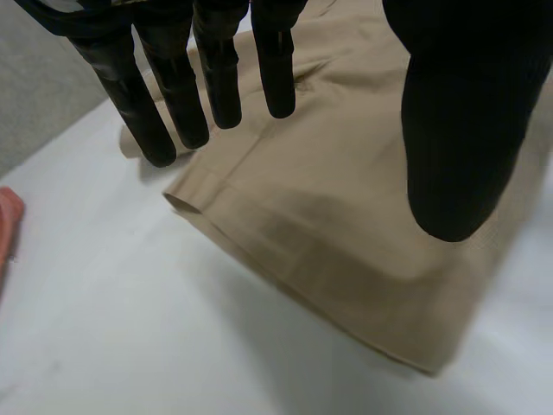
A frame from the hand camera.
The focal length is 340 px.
the spot at 159,265 z-depth ... 0.27 meters.
true distance the spot at 366,349 to the spot at 159,265 ... 0.17 meters.
the spot at 261,246 z-depth ... 0.24 meters.
depth of the spot at 442,372 ... 0.15 meters.
